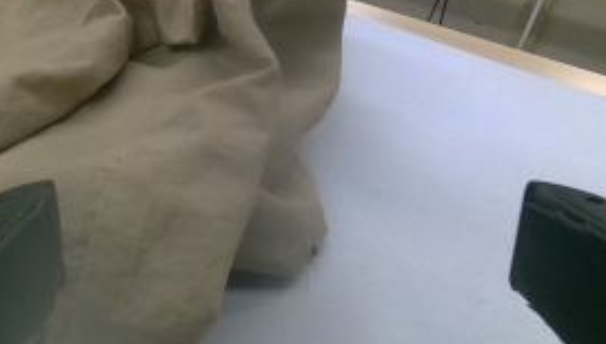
Query: So how far away from us is the surface at x=482, y=216 in this picture? Measure in cm. Use a full sentence.
Result: The picture puts the surface at x=482, y=216 at a depth of 23.5 cm.
Query: Do you think the surface at x=589, y=169 or the surface at x=198, y=311 is closer to the camera? Use a full sentence.
Result: When the surface at x=589, y=169 and the surface at x=198, y=311 are compared by distance to the camera, the closer is the surface at x=198, y=311.
Query: camera distance: the surface at x=427, y=54 less than the surface at x=160, y=287?
Result: No
